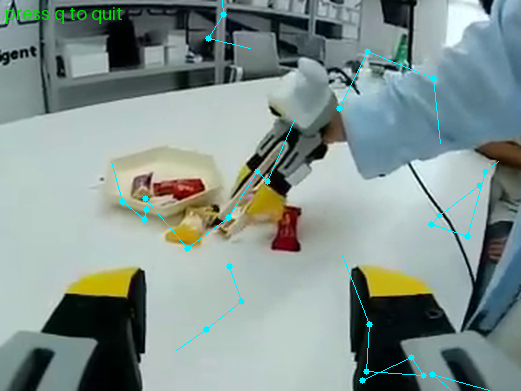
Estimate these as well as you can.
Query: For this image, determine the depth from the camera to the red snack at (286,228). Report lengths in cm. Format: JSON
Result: {"value_cm": 42.7}
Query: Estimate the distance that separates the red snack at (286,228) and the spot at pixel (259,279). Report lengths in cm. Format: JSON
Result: {"value_cm": 9.4}
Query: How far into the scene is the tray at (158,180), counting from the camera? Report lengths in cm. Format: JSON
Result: {"value_cm": 53.3}
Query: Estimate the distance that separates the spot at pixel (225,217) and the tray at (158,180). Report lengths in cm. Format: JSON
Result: {"value_cm": 17.7}
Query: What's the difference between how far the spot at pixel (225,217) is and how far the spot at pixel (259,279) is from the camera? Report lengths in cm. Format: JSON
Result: {"value_cm": 7.0}
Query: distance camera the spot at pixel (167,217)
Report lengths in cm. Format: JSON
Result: {"value_cm": 44.5}
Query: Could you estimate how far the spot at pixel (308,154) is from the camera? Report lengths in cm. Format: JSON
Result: {"value_cm": 37.6}
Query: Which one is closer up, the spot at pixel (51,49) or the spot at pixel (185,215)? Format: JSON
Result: {"value": "spot at pixel (185,215)"}
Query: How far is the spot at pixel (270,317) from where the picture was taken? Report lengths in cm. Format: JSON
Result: {"value_cm": 31.2}
